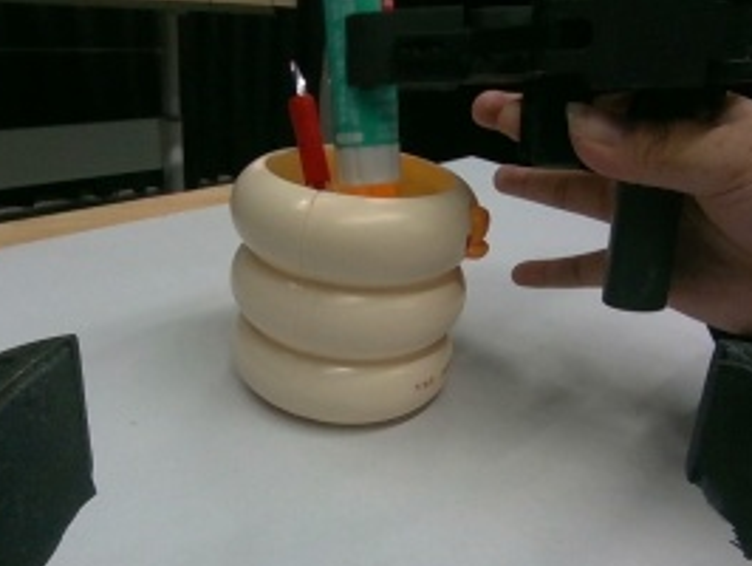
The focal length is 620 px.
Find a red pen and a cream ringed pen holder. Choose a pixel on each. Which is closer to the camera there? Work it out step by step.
Red pen: pixel (303, 108), depth ≈ 26.7 cm
Cream ringed pen holder: pixel (346, 267), depth ≈ 22.5 cm
Depths: 22.5 < 26.7
Answer: cream ringed pen holder
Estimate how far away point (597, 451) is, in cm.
26.8
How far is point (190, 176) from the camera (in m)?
2.41
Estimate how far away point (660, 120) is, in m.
0.20
